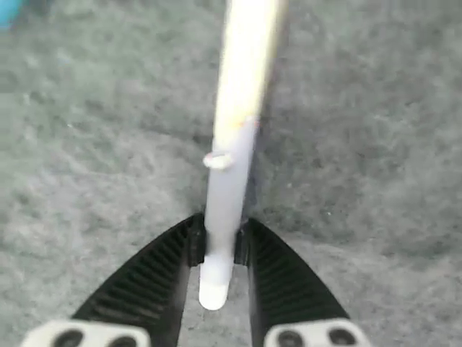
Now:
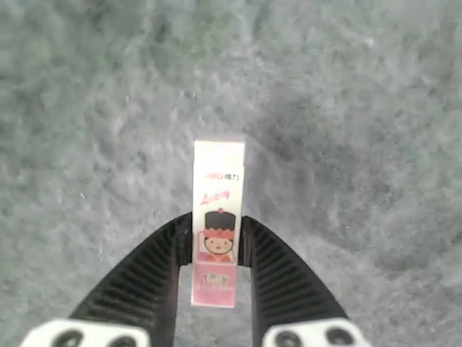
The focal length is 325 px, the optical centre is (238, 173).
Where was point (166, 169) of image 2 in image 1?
[58, 208]
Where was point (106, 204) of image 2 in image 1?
[12, 264]
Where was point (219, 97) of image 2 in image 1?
[78, 88]
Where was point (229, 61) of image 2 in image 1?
[64, 25]
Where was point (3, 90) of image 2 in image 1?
out of view
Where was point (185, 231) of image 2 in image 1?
on the gripper
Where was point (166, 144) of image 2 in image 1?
[40, 176]
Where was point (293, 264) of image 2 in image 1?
on the gripper
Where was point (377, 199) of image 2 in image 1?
[379, 176]
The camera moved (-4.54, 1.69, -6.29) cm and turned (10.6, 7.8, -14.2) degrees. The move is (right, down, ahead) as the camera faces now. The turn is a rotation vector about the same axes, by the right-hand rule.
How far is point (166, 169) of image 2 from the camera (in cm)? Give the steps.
In image 1: (58, 208)
Lens distortion: small
With the camera's turn undone = (58, 208) rotated by (-10.6, -7.8, 14.2) degrees = (-22, 219)
Parallax in x = -22 - 166 = -188 px
Pixels from centre = -22 - 238 = -260 px
Depth = (focal length × move right - pixels from centre × move ahead) / parallax = (325 × (-4.54) - (-260) × (-6.29)) / (-188) = (-1475.5 - 1635.4) / (-188) = -3110.9 / (-188) = 16.5 cm
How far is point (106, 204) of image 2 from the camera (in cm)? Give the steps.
In image 1: (12, 264)
Lens distortion: small
With the camera's turn undone = (12, 264) rotated by (-10.6, -7.8, 14.2) degrees = (-105, 271)
Parallax in x = -105 - 106 = -211 px
Pixels from centre = -105 - 238 = -343 px
Depth = (focal length × move right - pixels from centre × move ahead) / parallax = (325 × (-4.54) - (-343) × (-6.29)) / (-211) = (-1475.5 - 2157.47) / (-211) = -3632.97 / (-211) = 17.2 cm
